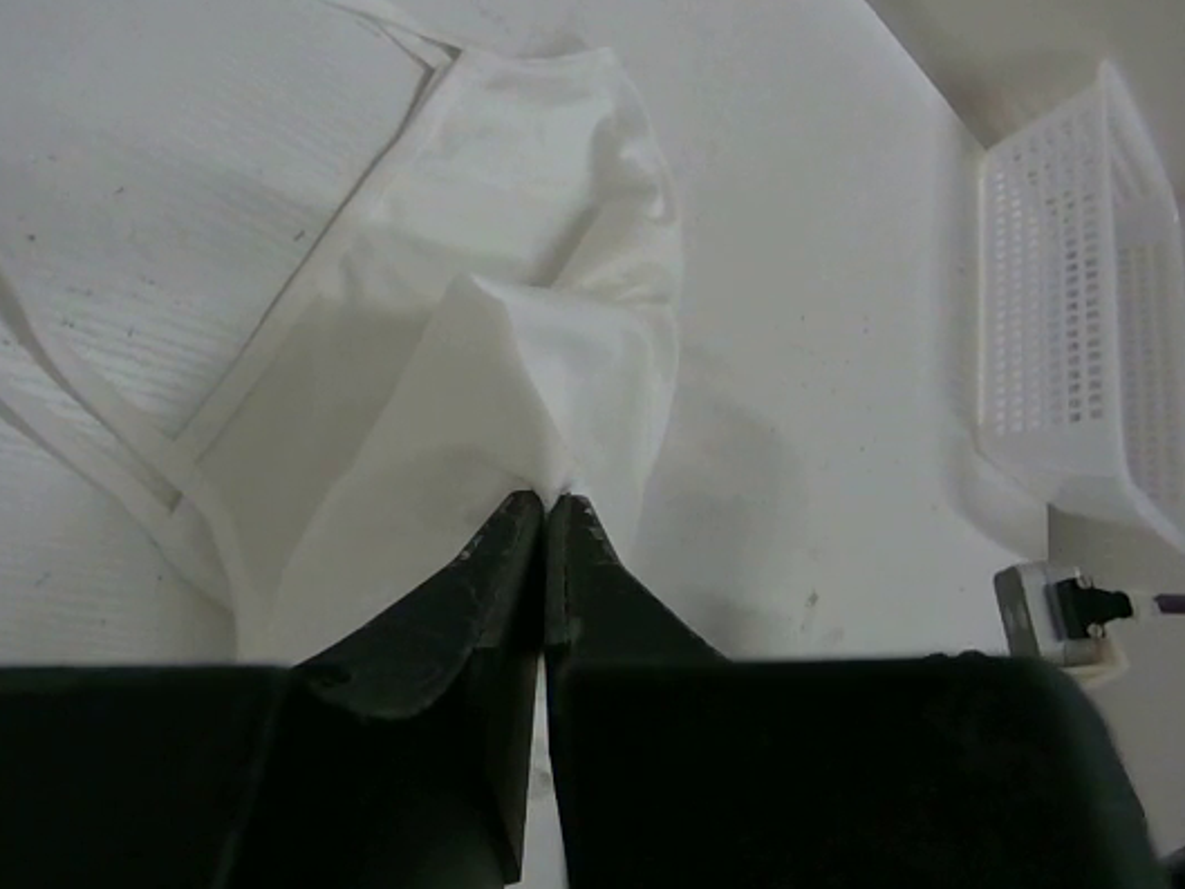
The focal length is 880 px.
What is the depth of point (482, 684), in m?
0.076
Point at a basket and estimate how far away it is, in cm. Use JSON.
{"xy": [1085, 372], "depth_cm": 58.6}
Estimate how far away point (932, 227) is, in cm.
64.2
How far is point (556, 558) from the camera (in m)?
0.112
